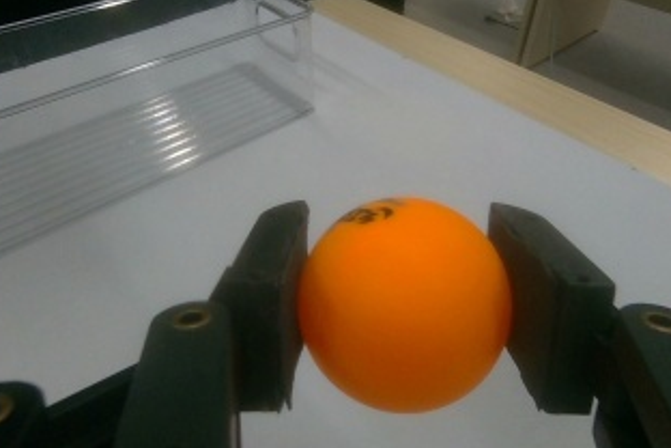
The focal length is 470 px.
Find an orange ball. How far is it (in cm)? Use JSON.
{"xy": [403, 289], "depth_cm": 6.9}
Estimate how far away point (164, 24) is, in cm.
32.7
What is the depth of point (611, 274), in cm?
23.9
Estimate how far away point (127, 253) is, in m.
0.245
